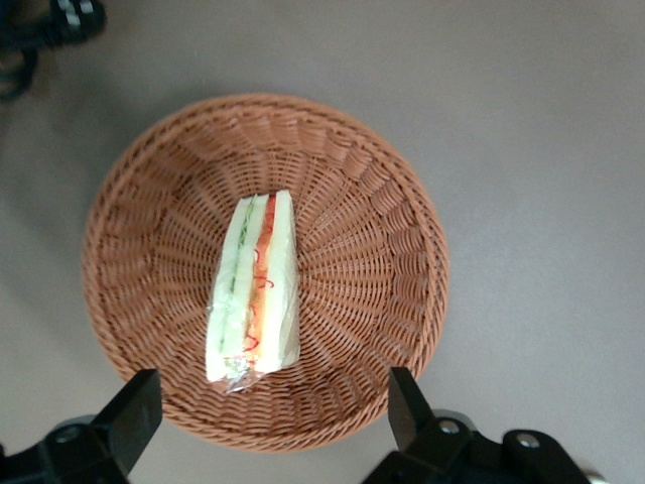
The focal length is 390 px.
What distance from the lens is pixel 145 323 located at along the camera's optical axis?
339 millimetres

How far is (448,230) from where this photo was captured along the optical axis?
352 millimetres

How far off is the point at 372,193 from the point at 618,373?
11.54 inches

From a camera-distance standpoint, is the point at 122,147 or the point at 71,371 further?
the point at 71,371

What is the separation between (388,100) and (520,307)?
8.80 inches

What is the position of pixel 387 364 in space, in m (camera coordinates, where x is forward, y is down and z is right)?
(0.331, 0.099, 0.053)

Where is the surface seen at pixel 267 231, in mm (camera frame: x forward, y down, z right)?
(298, -12, -44)

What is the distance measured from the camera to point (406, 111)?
1.105 ft

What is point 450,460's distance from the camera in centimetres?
9.3

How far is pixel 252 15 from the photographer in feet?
1.078

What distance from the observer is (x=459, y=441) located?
0.100 m

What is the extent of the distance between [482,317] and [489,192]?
0.116 meters

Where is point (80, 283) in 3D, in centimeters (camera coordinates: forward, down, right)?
(36.9, 3.5, -23.3)

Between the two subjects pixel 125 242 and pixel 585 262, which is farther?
pixel 585 262

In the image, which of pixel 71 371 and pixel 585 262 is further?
pixel 71 371

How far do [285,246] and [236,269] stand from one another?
40mm

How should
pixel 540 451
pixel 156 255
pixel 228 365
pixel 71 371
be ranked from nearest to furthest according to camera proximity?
pixel 540 451
pixel 228 365
pixel 156 255
pixel 71 371

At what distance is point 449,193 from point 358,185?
0.275ft

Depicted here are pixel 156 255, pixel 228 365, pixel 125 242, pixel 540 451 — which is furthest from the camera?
pixel 156 255

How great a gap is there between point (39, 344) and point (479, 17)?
0.501 m

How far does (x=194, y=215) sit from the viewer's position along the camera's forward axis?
13.44 inches

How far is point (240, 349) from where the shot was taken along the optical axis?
0.804 ft

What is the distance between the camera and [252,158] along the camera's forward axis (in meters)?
0.332
